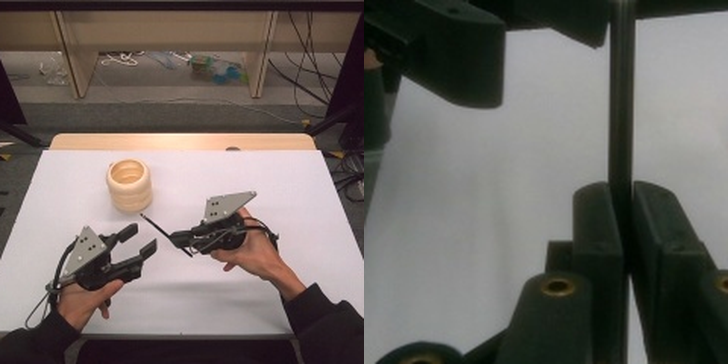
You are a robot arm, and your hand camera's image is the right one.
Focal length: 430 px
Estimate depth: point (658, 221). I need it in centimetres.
8.0 centimetres

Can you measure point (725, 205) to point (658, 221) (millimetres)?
205 millimetres

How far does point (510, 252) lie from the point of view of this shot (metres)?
0.252 metres

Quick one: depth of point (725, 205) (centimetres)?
26.3 centimetres

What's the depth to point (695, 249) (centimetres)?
7.2 centimetres

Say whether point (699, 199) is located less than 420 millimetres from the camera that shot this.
yep

